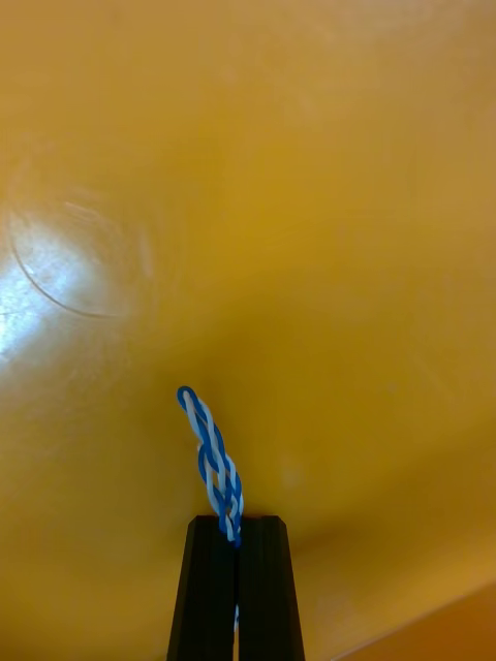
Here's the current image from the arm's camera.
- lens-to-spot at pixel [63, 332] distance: 84 millimetres.
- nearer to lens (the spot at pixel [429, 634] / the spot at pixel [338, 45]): The spot at pixel [338, 45].
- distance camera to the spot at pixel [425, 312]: 80 millimetres.
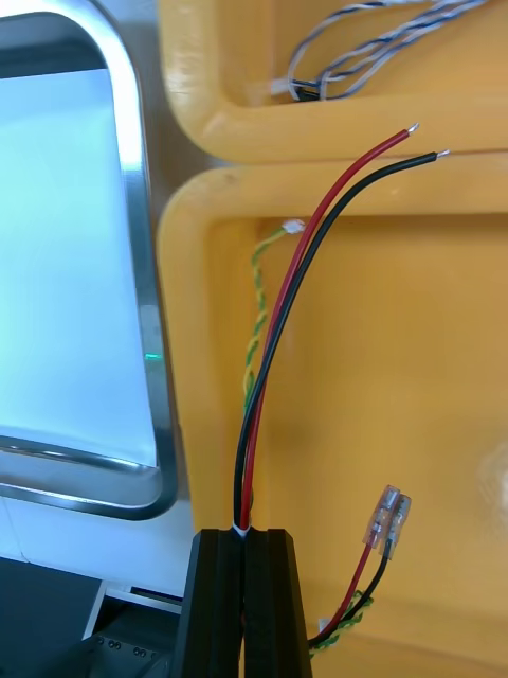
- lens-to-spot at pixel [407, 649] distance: 263 millimetres.
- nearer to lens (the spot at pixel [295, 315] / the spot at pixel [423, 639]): The spot at pixel [295, 315].
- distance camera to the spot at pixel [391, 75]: 160 millimetres.
